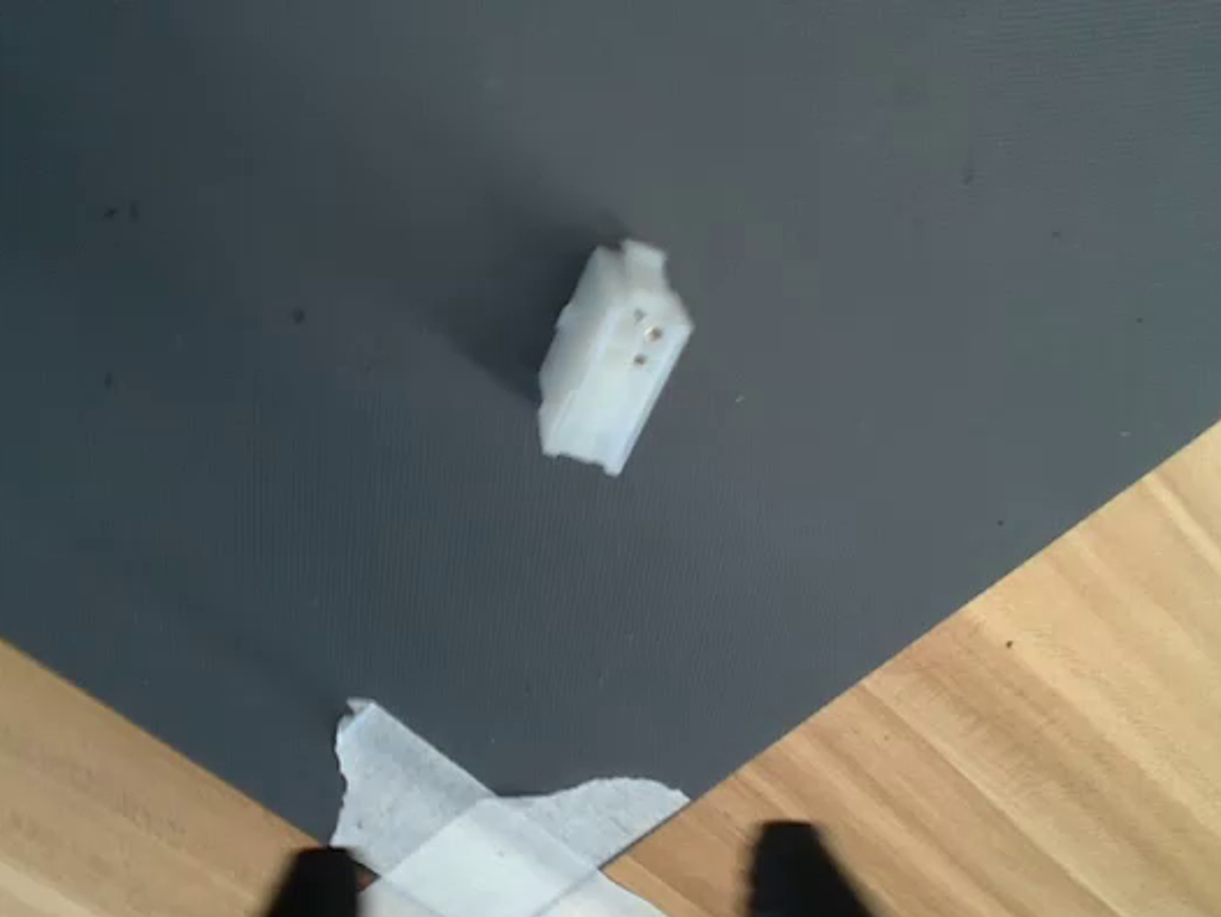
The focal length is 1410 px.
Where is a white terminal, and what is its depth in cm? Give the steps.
Position in the image: (620, 337)
Edge pixels: (560, 453), (661, 251)
Size in the image = sqrt((661 - 560)^2 + (453 - 251)^2) = 226 px
Actual size ≈ 3.3 cm
Depth = focal length * actual size / size in the image = 1410 * 3.3 / 226 = 20.6 cm
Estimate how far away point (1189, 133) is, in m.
0.206
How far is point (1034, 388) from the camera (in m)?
0.227
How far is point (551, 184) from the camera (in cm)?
20.3
